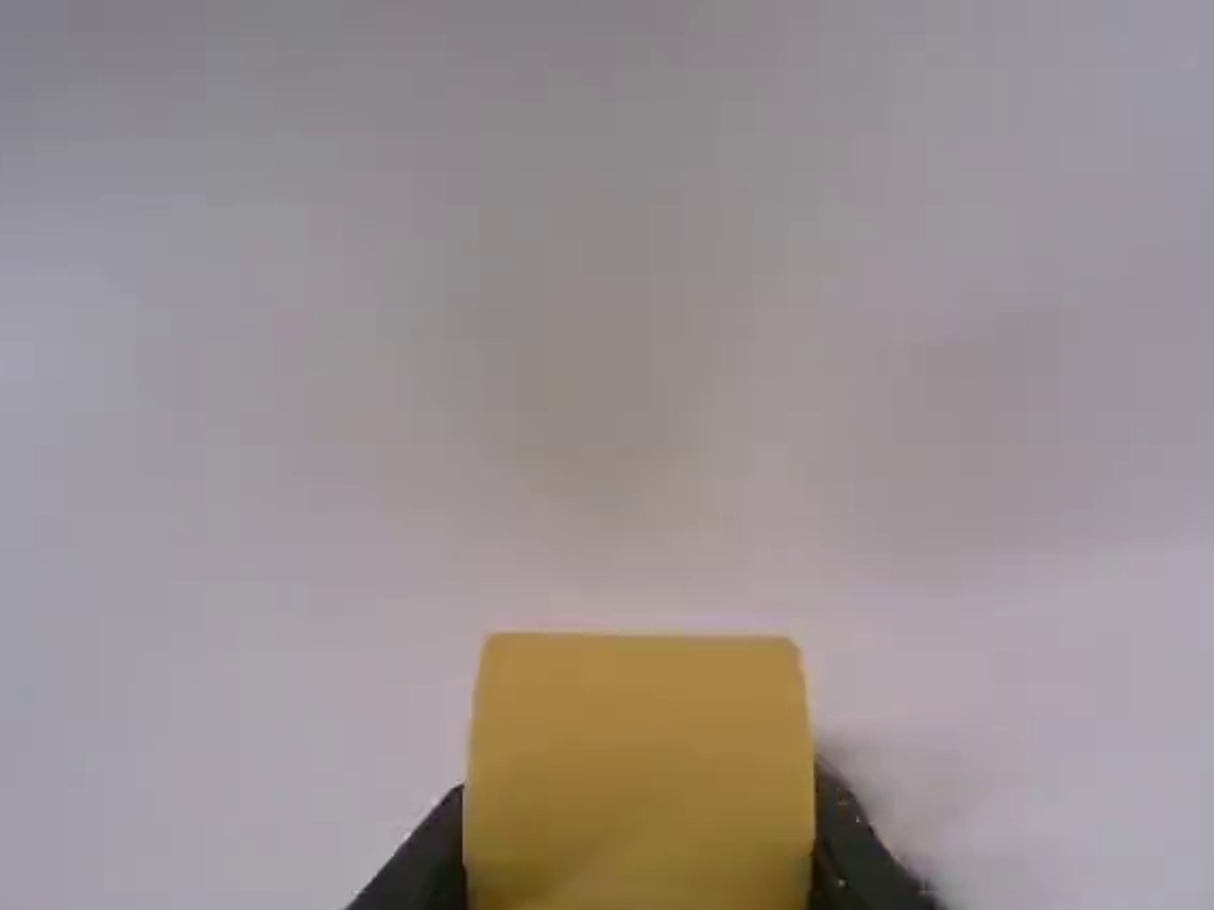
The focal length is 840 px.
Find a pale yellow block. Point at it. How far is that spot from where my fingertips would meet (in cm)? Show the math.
Where the fingertips would meet: at (639, 825), depth ≈ 9.5 cm
Pale yellow block: at (639, 791), depth ≈ 7.8 cm
Forward = object depth − fingertip depth = 7.8 − 9.5 = -1.7 cm
Right of the fingertips ≈ 0.0 cm
Down from the fingertips ≈ -0.9 cm
Straight-line distance = √(forward² + right² + down²) = √((-1.7)² + 0.0² + (-0.9)²) = 1.9 cm
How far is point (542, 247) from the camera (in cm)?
12.1
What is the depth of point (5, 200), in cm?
11.4
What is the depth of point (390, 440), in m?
0.135
